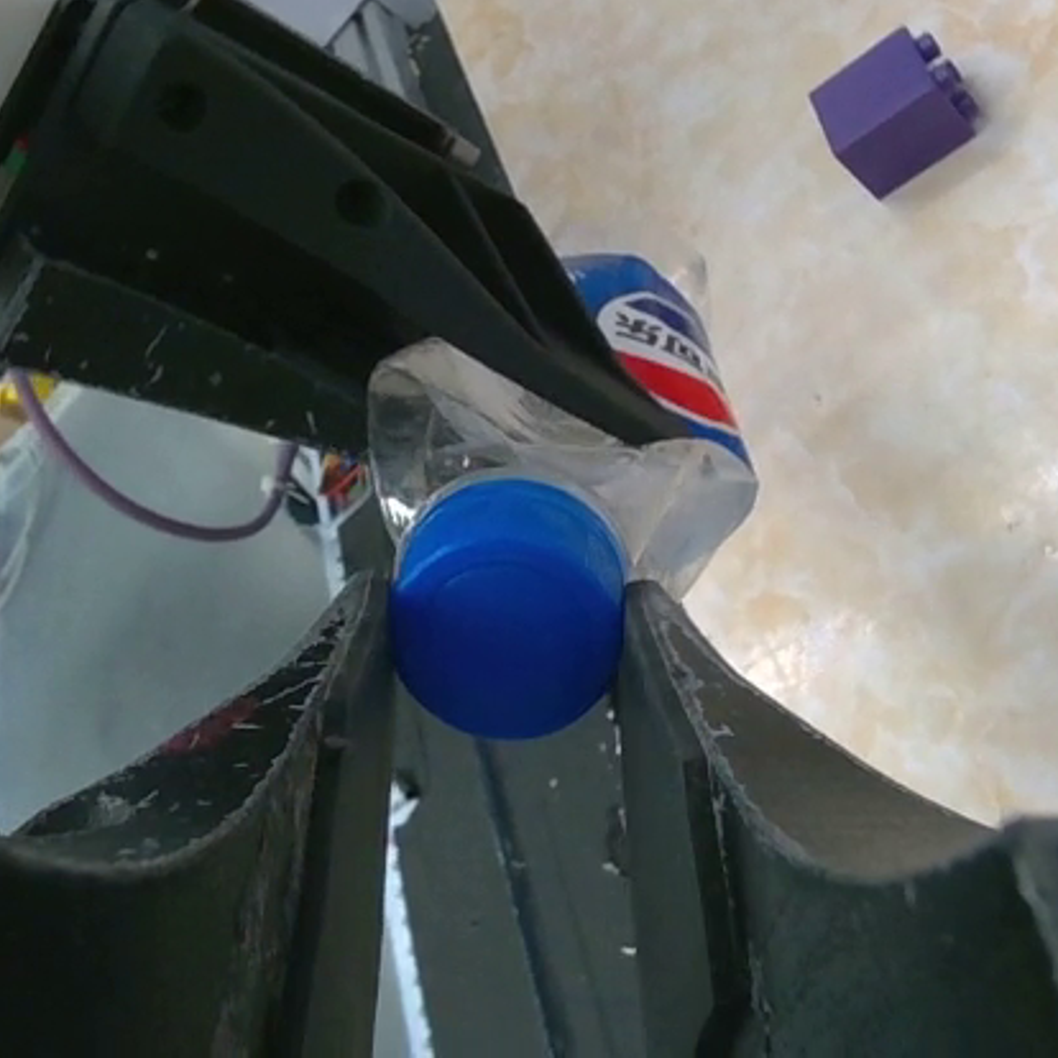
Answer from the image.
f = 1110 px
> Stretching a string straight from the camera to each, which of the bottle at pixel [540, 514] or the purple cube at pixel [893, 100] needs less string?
the bottle
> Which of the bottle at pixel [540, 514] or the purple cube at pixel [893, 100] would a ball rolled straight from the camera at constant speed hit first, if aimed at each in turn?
the bottle
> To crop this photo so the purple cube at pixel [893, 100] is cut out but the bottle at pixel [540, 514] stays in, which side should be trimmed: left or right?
right
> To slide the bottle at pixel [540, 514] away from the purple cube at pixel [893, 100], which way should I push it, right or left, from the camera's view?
left
